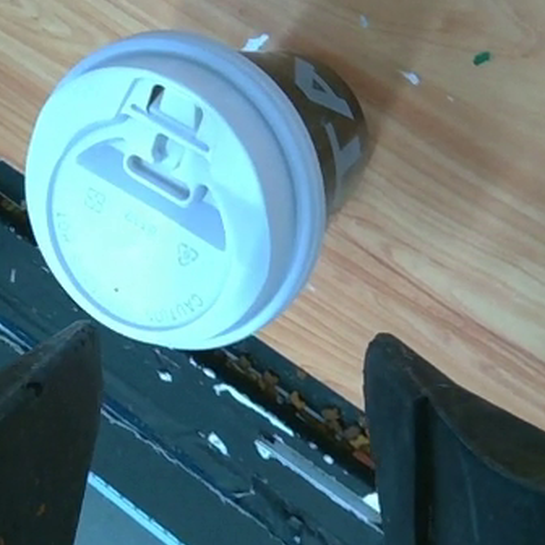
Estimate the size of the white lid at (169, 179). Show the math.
True size ≈ 8.5 cm
Edge pixels: (121, 43), (228, 342)
Size in pixels = √((228 − 121)² + (342 − 43)²) = 318 px
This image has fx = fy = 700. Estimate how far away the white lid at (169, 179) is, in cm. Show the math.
Distance from the camera = focal length × true size ÷ size in pixels = 700 × 8.5 ÷ 318 = 18.7 cm
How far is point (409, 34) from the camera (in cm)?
24.4
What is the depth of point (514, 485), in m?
0.064
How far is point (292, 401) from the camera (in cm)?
34.2
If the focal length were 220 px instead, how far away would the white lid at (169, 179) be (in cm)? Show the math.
Distance from the camera = focal length × true size ÷ size in pixels = 220 × 8.5 ÷ 318 = 5.9 cm
